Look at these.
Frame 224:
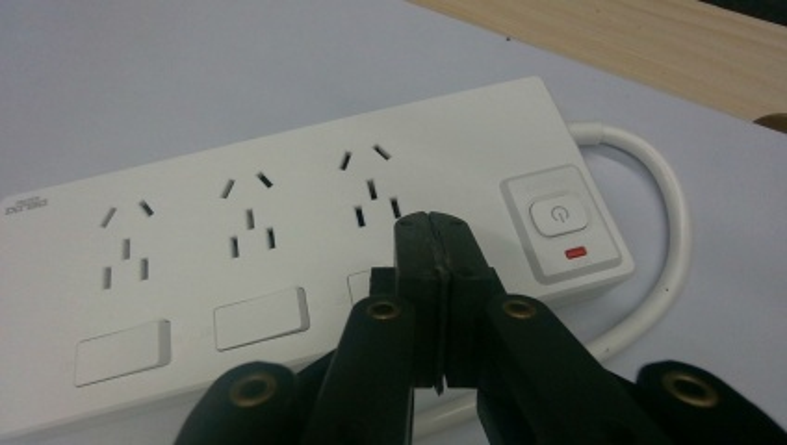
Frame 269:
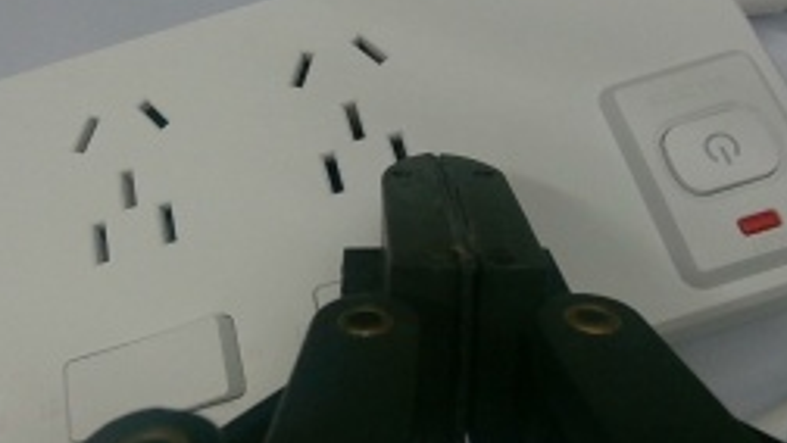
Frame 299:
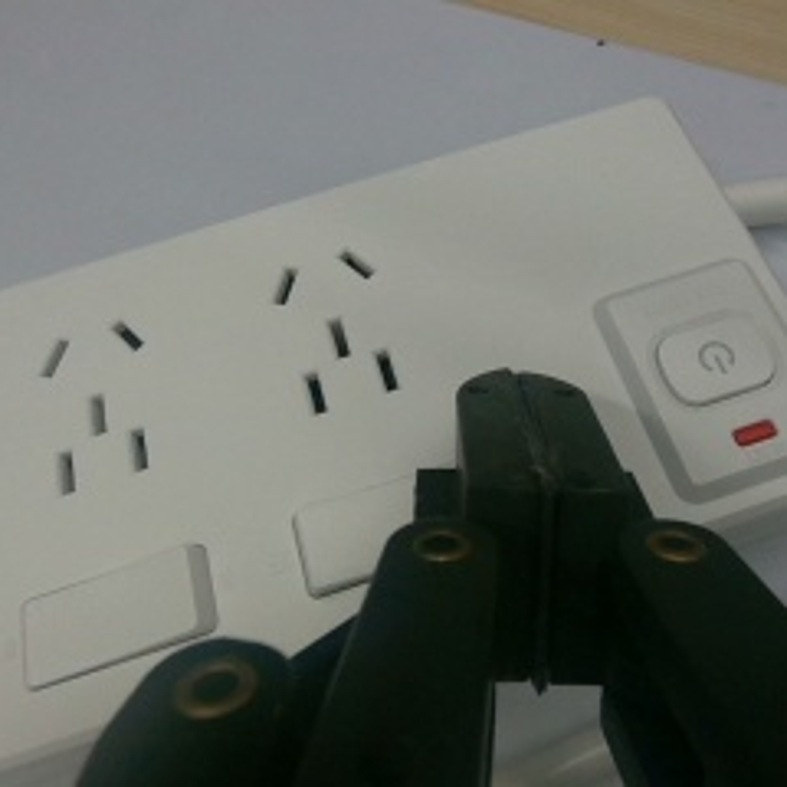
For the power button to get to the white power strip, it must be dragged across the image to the left.
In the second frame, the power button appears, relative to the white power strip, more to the right.
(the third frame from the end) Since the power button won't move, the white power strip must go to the right in the image to meet it.
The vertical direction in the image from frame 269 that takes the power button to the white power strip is down.
